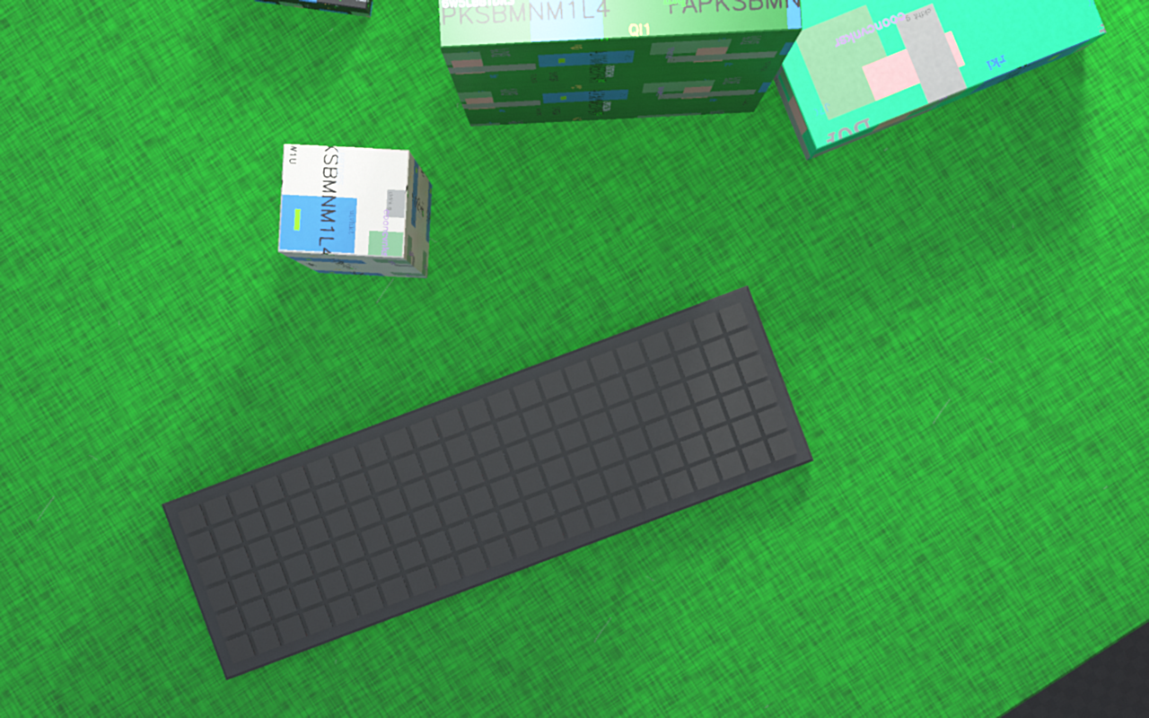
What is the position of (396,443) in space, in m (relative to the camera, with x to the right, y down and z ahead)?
(-0.123, 0.059, 1.395)

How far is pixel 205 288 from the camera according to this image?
4.644 feet

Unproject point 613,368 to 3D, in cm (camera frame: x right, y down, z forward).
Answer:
(2.7, 0.7, 139.6)

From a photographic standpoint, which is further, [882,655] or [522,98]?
[882,655]

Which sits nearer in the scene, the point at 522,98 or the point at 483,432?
the point at 522,98

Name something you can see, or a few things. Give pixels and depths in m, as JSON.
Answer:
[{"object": "keyboard", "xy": [486, 482], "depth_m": 1.398}]

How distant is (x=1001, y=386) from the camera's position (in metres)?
1.412

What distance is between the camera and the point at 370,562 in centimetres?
139.6

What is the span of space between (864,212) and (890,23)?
13.6 centimetres

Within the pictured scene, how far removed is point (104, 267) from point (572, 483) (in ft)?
1.184

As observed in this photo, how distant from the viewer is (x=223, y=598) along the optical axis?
1.393 meters

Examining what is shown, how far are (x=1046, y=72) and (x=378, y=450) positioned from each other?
53.7cm

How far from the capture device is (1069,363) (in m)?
1.412

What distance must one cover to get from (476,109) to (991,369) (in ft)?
1.323

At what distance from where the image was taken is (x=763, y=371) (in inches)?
54.96

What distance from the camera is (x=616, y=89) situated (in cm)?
128.3

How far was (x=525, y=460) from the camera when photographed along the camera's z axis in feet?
4.576
